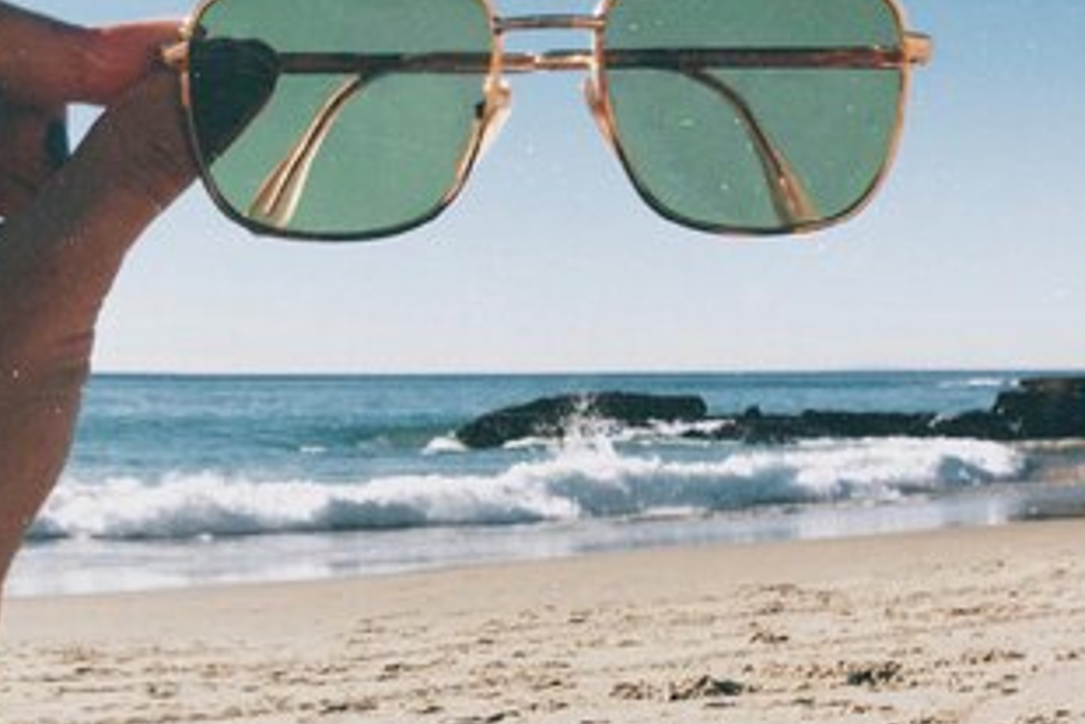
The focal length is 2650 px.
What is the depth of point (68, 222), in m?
0.361
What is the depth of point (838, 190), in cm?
51.2
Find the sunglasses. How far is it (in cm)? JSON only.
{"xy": [652, 82], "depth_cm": 49.7}
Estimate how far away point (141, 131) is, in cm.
38.0
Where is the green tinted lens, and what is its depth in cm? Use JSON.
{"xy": [754, 92], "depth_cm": 49.9}
